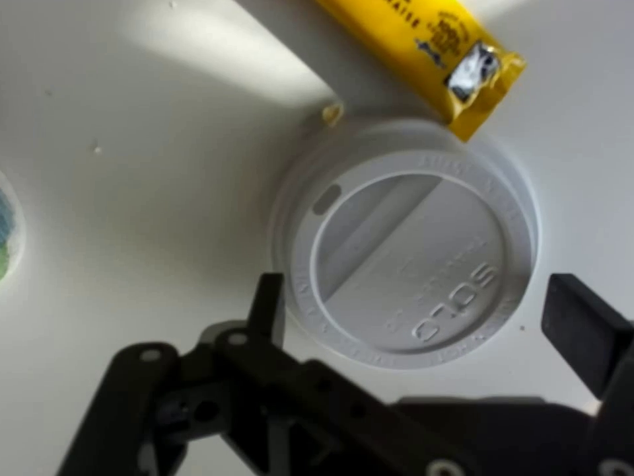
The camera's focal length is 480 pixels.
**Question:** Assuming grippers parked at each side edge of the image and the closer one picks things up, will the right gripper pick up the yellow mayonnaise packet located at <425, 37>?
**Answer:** Yes

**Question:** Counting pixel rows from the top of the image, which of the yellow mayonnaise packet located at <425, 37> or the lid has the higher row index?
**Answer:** The lid

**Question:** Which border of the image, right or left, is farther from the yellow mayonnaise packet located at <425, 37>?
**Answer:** Left

